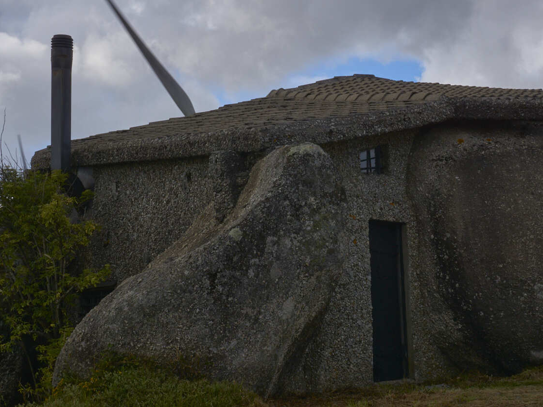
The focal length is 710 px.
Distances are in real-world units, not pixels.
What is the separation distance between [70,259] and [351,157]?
13.8 ft

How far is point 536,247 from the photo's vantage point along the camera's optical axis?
8.94 m

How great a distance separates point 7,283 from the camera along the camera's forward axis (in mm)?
9266

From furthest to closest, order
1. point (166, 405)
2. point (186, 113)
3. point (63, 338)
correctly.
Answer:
point (186, 113)
point (63, 338)
point (166, 405)

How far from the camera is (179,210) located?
9.17 meters

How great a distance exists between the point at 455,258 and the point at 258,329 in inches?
145

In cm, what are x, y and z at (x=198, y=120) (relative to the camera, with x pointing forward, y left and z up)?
(1120, 114, 129)

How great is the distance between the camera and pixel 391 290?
9212 millimetres

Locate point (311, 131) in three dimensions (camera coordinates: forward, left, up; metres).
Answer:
(8.07, -0.46, 0.81)

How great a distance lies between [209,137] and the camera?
854 cm

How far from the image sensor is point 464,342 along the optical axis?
915 centimetres

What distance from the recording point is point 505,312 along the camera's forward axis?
8837mm

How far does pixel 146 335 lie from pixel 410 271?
4.16 meters

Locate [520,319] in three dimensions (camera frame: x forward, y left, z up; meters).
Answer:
(8.81, -3.11, -1.46)

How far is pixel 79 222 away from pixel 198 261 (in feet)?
15.6

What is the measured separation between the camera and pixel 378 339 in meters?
9.08

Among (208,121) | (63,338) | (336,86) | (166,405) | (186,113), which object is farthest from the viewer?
(186,113)

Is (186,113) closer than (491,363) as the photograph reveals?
No

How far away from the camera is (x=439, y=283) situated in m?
9.18

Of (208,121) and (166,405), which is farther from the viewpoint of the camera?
(208,121)

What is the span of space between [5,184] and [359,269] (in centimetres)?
473

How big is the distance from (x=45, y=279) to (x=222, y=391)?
445 cm

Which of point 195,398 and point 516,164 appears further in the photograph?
point 516,164
